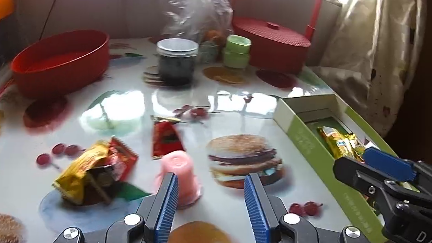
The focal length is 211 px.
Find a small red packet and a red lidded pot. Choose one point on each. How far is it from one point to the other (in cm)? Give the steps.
Small red packet: pixel (165, 137), depth ≈ 24.2 cm
Red lidded pot: pixel (271, 49), depth ≈ 42.6 cm
Offset across the image ≈ 25.9 cm
Depth offset = 42.6 - 24.2 = 18.4 cm
Distance = √(offset across the image² + depth offset²) = √(25.9² + 18.4²) = 31.8 cm
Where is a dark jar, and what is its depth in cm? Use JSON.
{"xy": [177, 61], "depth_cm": 33.8}
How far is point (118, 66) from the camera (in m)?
0.380
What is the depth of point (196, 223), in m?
0.180
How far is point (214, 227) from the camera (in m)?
0.180
